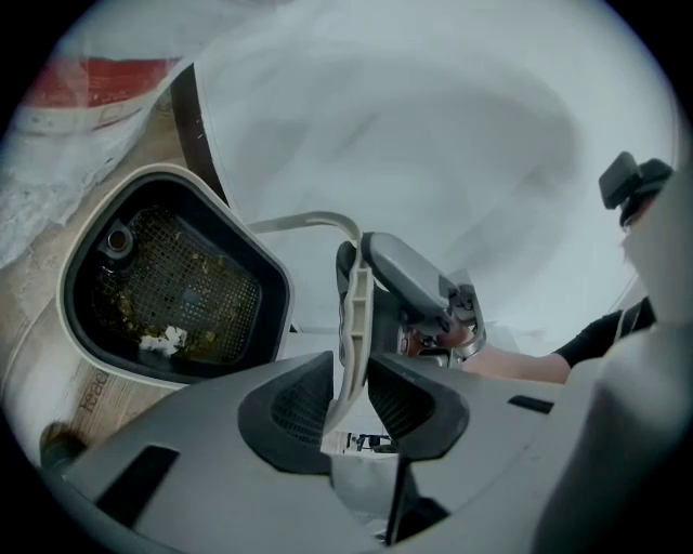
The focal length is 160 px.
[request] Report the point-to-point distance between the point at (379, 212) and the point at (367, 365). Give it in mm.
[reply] 267 mm.
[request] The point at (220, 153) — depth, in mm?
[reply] 233 mm.
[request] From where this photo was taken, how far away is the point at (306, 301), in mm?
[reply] 476 mm.
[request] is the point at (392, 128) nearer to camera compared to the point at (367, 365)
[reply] No.
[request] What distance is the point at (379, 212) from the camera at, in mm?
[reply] 290 mm.
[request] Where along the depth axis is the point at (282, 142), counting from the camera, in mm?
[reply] 225 mm.
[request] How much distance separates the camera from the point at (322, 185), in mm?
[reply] 270 mm.
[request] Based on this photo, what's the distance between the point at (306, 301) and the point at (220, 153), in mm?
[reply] 428 mm.
